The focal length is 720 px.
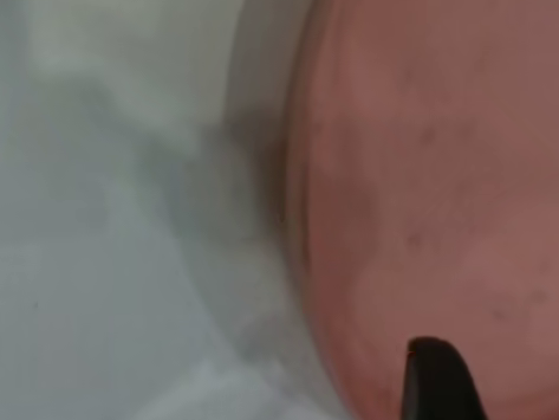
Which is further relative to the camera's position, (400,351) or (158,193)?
(400,351)

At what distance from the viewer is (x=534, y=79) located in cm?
19.5

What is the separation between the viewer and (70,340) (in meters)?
0.152

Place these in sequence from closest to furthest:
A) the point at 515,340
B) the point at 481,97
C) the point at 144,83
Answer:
the point at 144,83
the point at 481,97
the point at 515,340

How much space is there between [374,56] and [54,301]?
8.9 cm

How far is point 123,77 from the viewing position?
0.144m

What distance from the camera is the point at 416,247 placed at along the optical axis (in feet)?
0.618

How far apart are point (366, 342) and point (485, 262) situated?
0.043m

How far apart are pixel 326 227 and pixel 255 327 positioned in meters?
0.030

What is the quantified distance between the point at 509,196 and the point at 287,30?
0.083 m

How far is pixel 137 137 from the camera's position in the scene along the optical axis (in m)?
0.149

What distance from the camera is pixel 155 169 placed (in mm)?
152

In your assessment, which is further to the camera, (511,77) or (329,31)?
(511,77)

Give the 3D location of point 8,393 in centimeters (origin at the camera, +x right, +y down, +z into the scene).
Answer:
(-5.6, 3.8, 14.9)

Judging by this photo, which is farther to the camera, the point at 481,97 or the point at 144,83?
the point at 481,97

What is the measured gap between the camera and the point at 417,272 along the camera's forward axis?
19.1cm

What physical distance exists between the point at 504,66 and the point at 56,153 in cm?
11.5

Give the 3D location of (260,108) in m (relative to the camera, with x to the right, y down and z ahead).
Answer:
(-0.004, -0.023, 0.161)

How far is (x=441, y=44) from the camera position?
0.178 meters

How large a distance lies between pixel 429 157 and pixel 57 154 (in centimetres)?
9.1

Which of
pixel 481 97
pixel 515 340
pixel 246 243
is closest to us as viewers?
pixel 246 243

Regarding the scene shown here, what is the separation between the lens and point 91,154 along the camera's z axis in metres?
0.145

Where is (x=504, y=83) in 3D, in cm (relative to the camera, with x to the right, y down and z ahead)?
(5.8, -3.3, 19.0)
